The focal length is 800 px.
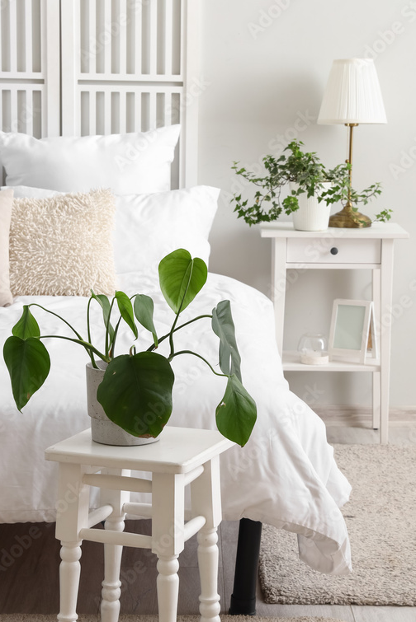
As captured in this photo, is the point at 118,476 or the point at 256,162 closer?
the point at 118,476

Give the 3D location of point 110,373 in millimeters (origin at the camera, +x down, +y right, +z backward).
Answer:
(105, -165, -1345)

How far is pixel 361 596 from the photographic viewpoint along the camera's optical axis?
1.86 meters

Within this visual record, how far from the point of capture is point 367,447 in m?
2.93

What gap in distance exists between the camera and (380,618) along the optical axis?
1784 mm

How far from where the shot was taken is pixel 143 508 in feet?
5.31

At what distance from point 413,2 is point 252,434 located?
2186mm

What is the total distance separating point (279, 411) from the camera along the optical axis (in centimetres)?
161

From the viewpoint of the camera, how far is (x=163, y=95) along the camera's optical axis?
10.2 feet

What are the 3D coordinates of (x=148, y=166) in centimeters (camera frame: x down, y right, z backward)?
(-53, -22, -293)

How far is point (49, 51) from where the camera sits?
3045mm

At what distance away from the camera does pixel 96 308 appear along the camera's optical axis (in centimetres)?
220

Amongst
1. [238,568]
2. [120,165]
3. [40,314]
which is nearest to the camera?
[238,568]

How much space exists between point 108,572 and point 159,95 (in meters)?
2.03

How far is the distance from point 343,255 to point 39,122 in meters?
1.30

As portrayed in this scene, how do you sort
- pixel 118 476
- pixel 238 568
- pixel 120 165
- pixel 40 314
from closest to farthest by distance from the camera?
pixel 118 476, pixel 238 568, pixel 40 314, pixel 120 165

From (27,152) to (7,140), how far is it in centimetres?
12

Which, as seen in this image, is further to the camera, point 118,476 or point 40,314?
point 40,314

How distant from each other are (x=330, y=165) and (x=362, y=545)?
5.23ft

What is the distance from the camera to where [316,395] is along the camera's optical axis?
328cm

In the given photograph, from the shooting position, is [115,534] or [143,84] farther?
[143,84]

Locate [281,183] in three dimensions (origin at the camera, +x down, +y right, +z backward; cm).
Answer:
(-48, 27, -296)

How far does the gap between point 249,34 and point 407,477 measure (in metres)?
1.76
